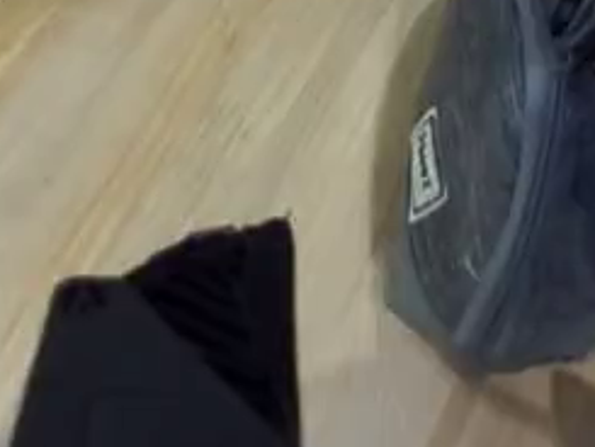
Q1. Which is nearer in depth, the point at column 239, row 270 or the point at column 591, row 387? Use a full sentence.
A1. Between the point at column 239, row 270 and the point at column 591, row 387, the one closer to the camera is the point at column 239, row 270.

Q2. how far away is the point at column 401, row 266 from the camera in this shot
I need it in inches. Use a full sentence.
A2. The point at column 401, row 266 is at a depth of 12.5 in.

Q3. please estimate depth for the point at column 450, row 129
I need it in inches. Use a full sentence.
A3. Along the camera's viewing axis, the point at column 450, row 129 is 11.9 in out.

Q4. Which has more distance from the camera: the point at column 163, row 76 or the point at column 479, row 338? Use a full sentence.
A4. Of the point at column 479, row 338 and the point at column 163, row 76, the more remote from the camera is the point at column 163, row 76.

